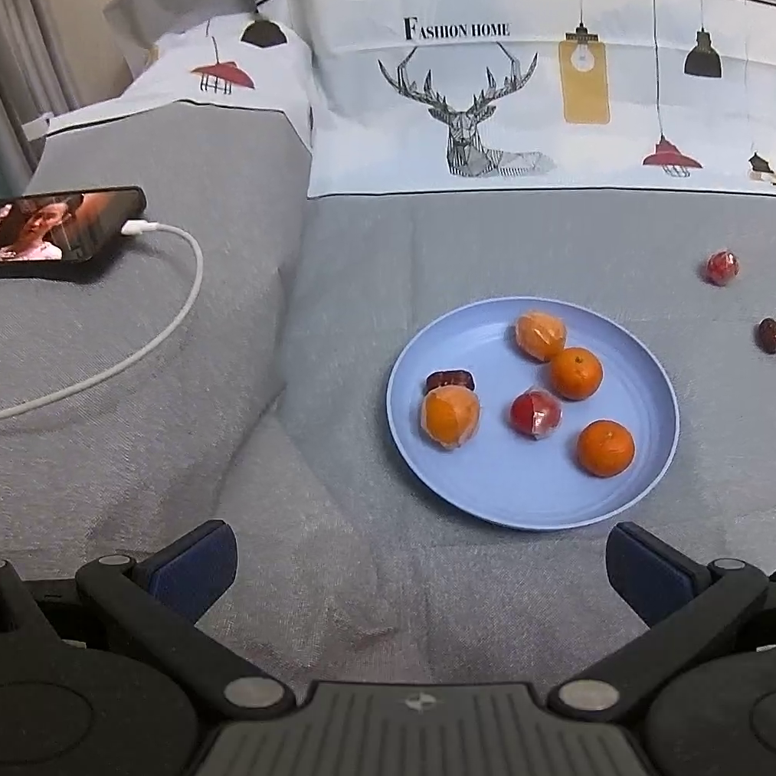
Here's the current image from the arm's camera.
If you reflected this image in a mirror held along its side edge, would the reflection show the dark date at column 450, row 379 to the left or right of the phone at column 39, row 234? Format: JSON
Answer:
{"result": "left"}
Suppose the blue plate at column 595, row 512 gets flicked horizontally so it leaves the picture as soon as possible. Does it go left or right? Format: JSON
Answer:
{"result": "right"}
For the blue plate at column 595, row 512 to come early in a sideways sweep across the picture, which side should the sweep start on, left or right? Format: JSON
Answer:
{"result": "right"}
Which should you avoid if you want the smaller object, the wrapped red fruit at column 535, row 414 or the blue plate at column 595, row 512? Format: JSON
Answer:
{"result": "the blue plate"}
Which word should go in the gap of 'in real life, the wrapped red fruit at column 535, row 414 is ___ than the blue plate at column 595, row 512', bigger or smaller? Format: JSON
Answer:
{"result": "smaller"}
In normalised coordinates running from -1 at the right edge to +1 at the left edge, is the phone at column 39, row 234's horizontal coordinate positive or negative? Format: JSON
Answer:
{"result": "positive"}
